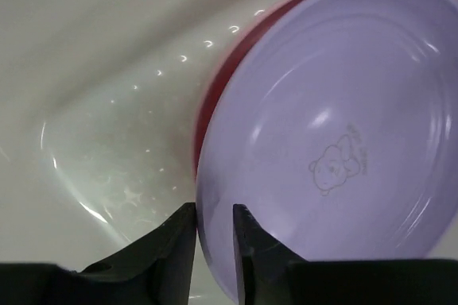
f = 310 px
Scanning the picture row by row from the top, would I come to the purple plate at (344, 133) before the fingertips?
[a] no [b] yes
[b]

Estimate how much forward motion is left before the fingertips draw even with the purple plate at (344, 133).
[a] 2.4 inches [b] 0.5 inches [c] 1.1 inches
[a]

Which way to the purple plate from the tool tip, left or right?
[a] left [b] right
[b]

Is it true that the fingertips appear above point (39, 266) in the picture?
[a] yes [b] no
[a]

